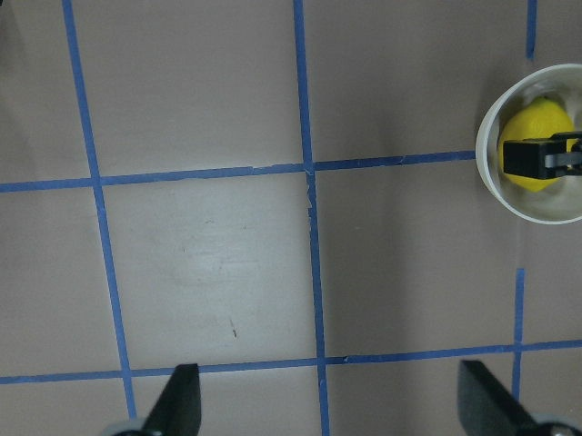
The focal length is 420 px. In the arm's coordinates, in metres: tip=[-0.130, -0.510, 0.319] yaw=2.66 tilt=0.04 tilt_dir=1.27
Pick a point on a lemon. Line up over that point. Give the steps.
Lemon: pixel (542, 118)
Spot straight below the gripper: (304, 225)
Offset right in the picture ~ 0.232 m
Offset up in the picture ~ 0.111 m
Picture right, in the arm's axes = (cos(yaw), sin(yaw)) = (cos(2.66), sin(2.66)) = (-0.886, 0.463)
Picture up, in the arm's axes = (-sin(yaw), cos(yaw)) = (-0.463, -0.886)
Move = offset right * picture right + offset up * picture up = 0.232 * (-0.886, 0.463) + 0.111 * (-0.463, -0.886) = (-0.257, 0.009) m
Target = tip + move = (-0.130, -0.510) + (-0.257, 0.009) = (-0.387, -0.501) m
Length of the move = sqrt((-0.257)**2 + 0.009**2) = 0.257 m
Lined up before the move (within 0.02 m)? 0.257 >= 0.02, so no
